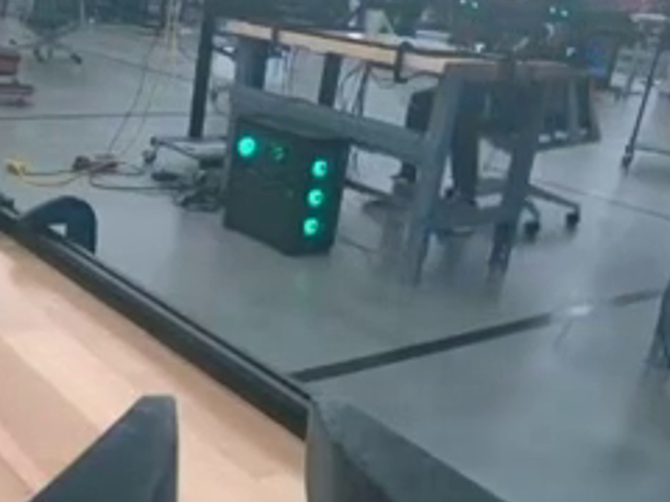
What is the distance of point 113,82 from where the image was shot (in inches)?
186.87

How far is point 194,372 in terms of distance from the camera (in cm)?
57.5

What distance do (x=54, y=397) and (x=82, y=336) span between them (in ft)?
0.321

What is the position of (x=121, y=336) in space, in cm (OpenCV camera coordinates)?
(-14.9, 5.9, 61.2)

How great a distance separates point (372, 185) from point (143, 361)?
12.216 feet

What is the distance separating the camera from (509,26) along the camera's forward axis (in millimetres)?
3266

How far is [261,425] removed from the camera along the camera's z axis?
0.526 metres

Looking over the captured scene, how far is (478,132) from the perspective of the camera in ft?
12.198

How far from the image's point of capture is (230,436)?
505mm

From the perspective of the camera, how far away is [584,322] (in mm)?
3384

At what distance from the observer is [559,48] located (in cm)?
334.5

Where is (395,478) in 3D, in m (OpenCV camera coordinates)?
(0.005, 0.020, 0.083)

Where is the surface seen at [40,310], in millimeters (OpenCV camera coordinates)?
(-212, 43, 625)

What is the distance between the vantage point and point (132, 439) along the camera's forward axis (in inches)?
3.43
